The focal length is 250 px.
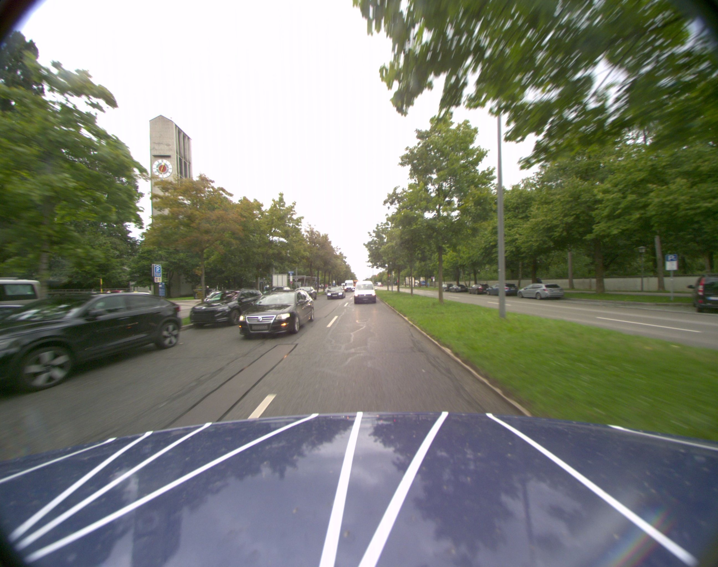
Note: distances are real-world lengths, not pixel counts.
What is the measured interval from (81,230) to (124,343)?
22.1 meters

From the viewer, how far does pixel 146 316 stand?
20.9ft

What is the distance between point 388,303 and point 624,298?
18.1 m

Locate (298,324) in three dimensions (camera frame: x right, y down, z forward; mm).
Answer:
(-2106, 1304, 8527)

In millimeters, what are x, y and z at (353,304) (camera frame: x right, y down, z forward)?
(-540, 1463, 20788)

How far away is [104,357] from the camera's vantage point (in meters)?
5.19

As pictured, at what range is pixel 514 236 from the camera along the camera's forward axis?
26.8 metres

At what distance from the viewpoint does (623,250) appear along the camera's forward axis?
31748mm

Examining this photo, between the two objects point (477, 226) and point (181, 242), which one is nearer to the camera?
point (181, 242)

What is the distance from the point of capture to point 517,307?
16458 millimetres

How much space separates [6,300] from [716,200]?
3300 centimetres

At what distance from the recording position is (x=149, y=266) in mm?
30593

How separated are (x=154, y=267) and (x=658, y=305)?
149 ft

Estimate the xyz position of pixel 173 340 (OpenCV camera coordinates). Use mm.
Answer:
(-5275, 1534, 7130)

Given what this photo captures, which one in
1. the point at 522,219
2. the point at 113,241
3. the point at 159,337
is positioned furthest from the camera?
the point at 113,241

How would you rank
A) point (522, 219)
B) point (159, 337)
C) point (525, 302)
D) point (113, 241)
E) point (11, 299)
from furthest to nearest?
point (113, 241) > point (522, 219) > point (525, 302) > point (11, 299) > point (159, 337)

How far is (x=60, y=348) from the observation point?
4456 millimetres

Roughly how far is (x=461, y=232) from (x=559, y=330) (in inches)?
268

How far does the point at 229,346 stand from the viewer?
294 inches

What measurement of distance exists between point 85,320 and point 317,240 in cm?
3648

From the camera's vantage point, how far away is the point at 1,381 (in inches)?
147

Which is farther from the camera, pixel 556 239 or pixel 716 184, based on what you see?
pixel 556 239
